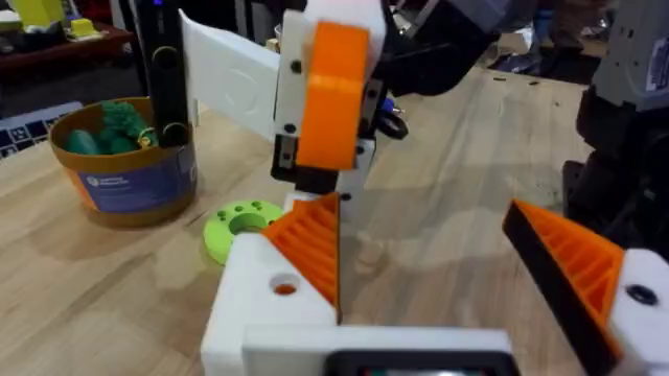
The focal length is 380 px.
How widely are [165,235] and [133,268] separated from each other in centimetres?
5.0

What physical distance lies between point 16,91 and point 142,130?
130.43 inches

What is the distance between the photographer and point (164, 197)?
40.5 centimetres

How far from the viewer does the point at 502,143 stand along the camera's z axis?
60.2 centimetres

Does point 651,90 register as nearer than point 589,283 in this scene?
No

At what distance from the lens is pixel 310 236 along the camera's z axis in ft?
0.504

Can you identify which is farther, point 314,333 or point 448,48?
point 448,48

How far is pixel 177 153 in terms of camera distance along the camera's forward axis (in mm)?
390

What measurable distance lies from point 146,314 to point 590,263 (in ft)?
1.069

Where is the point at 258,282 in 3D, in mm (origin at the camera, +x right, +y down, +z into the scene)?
(-25, 32, 132)

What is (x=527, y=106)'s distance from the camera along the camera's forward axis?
728mm

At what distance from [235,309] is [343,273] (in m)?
0.260

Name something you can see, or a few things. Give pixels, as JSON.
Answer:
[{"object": "lime-green disc", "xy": [243, 226]}]

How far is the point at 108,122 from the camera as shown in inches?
16.89

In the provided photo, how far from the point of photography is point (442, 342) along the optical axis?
0.102 meters

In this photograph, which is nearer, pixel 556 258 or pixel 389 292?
pixel 556 258

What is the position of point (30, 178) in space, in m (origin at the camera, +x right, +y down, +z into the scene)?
(-0.384, -0.018, 0.486)

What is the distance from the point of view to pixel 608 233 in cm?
39.1
